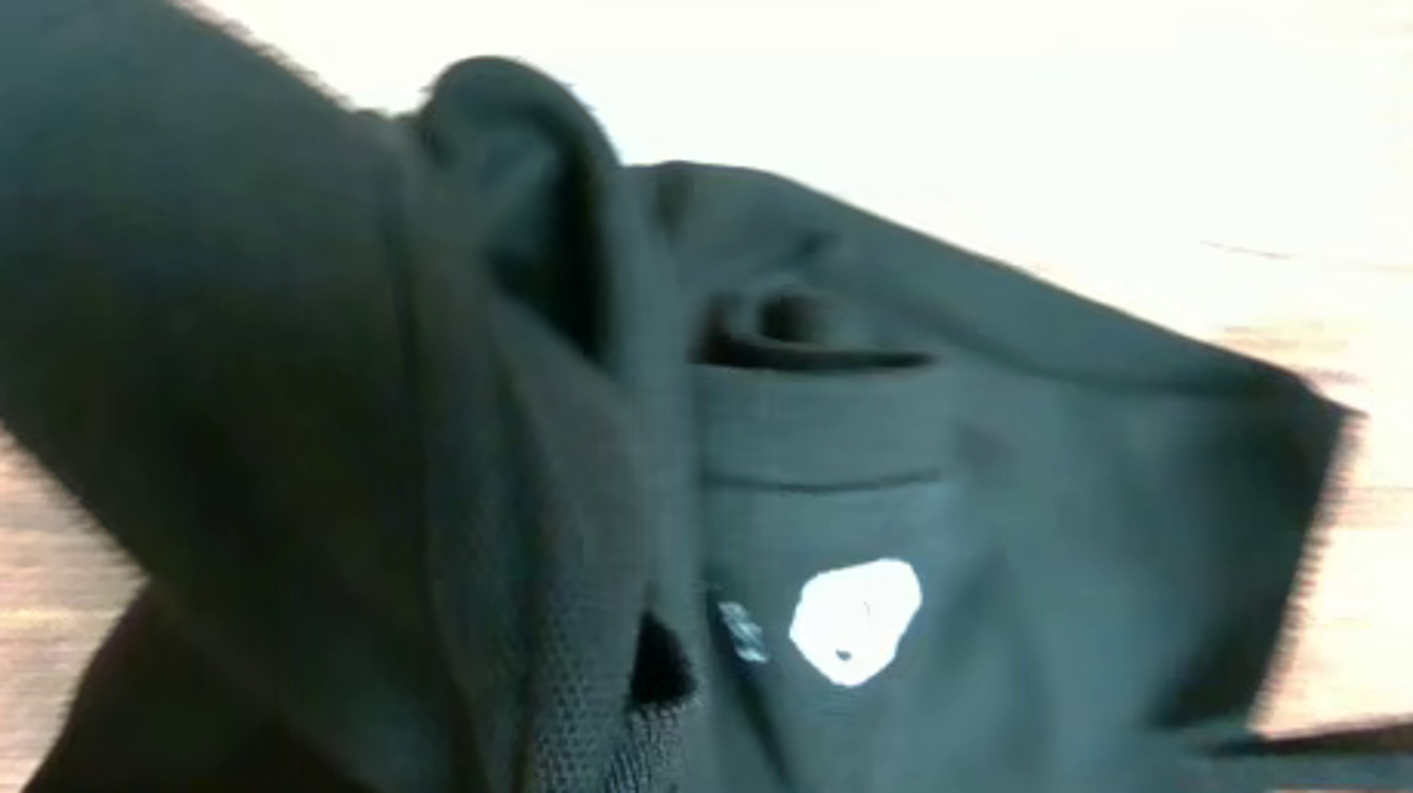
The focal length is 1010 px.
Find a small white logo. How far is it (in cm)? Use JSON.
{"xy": [862, 600], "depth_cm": 24.5}
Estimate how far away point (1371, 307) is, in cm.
27.6
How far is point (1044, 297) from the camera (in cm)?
25.5
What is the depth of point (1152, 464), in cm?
27.2
